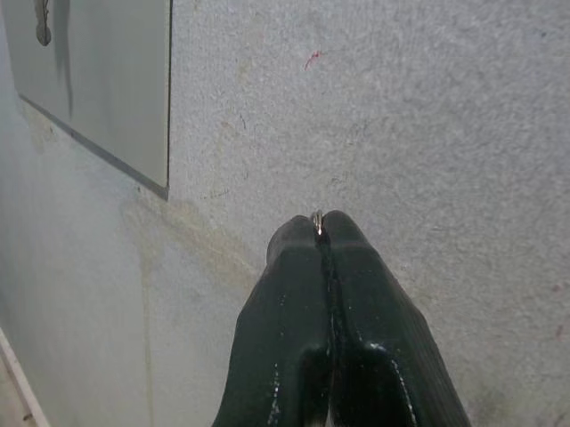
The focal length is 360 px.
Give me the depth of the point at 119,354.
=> 345 millimeters
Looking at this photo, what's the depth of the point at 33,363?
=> 760 millimeters
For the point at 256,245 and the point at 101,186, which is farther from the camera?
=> the point at 101,186
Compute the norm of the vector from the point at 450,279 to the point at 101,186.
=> 258 millimeters
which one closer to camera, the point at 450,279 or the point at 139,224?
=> the point at 450,279
